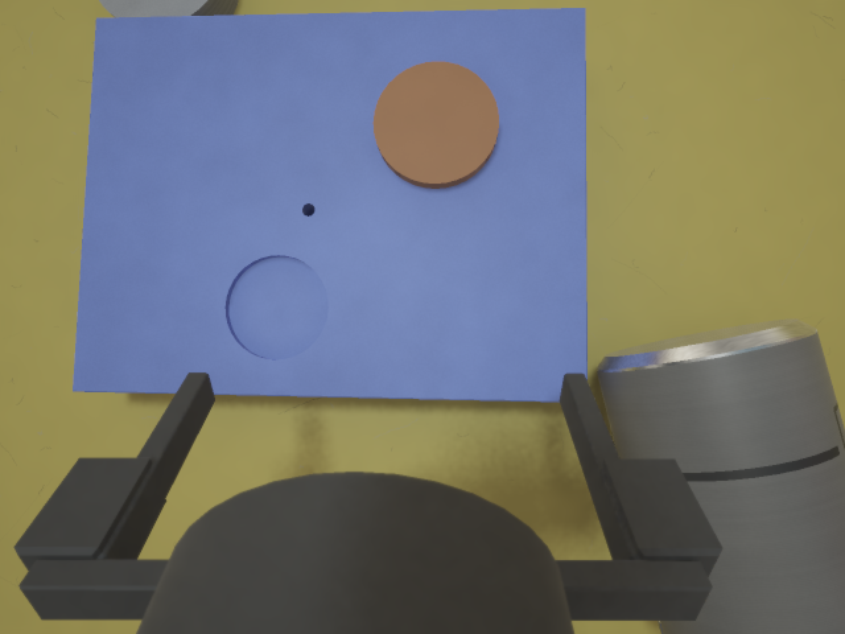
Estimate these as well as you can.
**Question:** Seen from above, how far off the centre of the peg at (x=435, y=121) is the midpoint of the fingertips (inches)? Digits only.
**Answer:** 3.9

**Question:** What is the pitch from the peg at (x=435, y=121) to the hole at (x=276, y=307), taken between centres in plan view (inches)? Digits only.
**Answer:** 3.8

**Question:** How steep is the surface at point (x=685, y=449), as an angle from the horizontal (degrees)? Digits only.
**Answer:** 39

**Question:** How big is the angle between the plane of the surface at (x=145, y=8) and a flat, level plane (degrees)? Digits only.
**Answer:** 0

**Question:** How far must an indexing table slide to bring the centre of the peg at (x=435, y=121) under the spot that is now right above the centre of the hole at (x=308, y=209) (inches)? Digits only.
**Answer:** 2.4

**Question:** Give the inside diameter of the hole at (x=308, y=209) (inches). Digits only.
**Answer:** 0.2

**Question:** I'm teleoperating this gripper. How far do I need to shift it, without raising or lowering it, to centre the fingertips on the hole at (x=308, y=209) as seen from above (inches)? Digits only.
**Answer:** 3.0

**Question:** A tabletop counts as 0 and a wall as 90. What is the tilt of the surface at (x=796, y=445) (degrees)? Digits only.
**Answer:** 10

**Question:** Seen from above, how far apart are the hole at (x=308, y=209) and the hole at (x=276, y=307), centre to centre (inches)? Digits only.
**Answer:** 1.6

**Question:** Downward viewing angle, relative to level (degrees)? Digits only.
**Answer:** 85

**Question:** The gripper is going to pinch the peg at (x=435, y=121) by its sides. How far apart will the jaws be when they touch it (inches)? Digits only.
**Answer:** 1.9

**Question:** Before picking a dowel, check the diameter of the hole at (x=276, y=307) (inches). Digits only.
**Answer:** 1.6

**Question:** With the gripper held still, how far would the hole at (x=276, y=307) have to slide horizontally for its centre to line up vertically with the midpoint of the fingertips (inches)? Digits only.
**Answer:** 2.3

